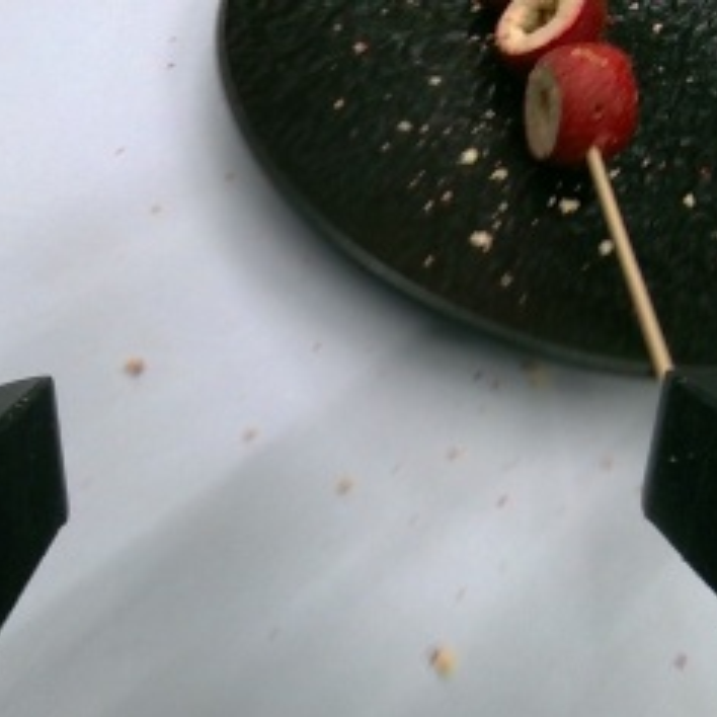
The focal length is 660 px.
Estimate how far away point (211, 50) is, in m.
0.209
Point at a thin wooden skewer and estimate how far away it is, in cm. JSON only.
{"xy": [657, 353], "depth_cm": 13.9}
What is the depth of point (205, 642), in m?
0.130
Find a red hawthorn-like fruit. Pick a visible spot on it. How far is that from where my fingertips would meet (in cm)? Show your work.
Where the fingertips would meet: at (345, 402), depth ~ 11.2 cm
Red hawthorn-like fruit: at (581, 92), depth ~ 16.2 cm
Forward = object depth - fingertip depth = 16.2 - 11.2 = 5.0 cm
Right of the fingertips ~ 6.4 cm
Down from the fingertips ~ -7.4 cm
Distance = sqrt(forward**2 + right**2 + down**2) = sqrt(5.0**2 + 6.4**2 + (-7.4)**2) = 11.0 cm
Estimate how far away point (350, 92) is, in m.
0.186
